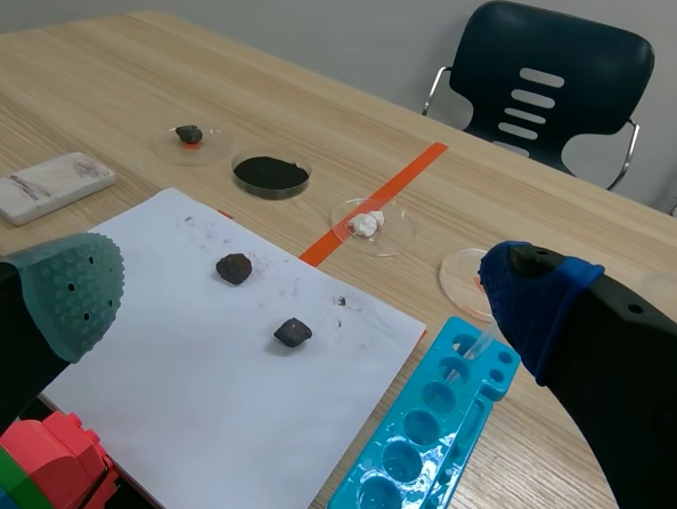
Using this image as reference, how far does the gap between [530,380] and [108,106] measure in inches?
23.16

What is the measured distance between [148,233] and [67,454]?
219 mm

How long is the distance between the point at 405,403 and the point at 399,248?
227mm

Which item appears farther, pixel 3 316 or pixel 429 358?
pixel 429 358

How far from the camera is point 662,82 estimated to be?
3.457 ft

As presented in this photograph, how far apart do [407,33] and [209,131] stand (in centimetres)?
87.9

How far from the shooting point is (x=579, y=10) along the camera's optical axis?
1.036 m

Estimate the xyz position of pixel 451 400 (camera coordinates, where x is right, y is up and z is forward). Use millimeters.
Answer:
(65, -84, 257)

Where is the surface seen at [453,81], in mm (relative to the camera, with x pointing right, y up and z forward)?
(315, 475, 1208)

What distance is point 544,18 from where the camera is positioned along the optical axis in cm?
104.3

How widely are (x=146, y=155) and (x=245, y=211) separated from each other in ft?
0.492

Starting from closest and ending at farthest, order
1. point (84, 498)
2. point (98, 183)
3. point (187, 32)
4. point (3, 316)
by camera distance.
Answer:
point (3, 316) → point (84, 498) → point (98, 183) → point (187, 32)

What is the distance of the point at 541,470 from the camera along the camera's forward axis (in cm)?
30.8

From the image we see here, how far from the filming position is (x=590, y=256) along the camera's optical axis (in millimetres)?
496

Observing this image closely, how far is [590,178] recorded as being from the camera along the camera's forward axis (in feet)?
4.197

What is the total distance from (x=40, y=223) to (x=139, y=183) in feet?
0.333

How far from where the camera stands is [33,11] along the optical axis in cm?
155.3

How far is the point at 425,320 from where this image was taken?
0.394 metres

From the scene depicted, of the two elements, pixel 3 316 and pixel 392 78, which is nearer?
pixel 3 316

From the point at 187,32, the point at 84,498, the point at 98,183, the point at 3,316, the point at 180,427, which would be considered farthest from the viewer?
the point at 187,32

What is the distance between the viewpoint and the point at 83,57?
68.1cm

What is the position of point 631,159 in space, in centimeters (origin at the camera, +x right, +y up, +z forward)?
(79.7, 25.9, 118.2)
